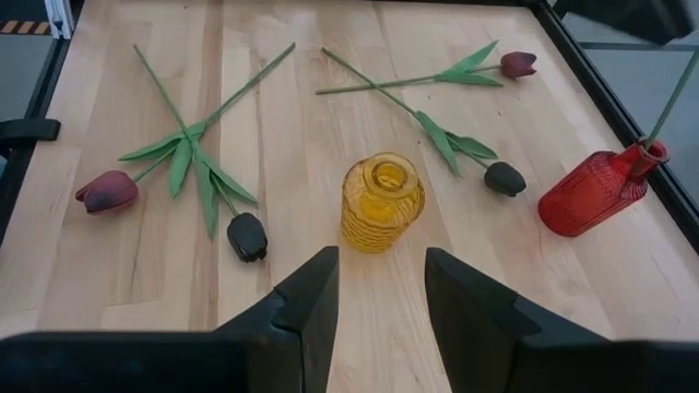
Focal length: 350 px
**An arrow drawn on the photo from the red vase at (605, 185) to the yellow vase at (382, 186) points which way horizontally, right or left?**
Left

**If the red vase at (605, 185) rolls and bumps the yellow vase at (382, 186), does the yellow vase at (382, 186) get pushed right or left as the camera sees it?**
Left

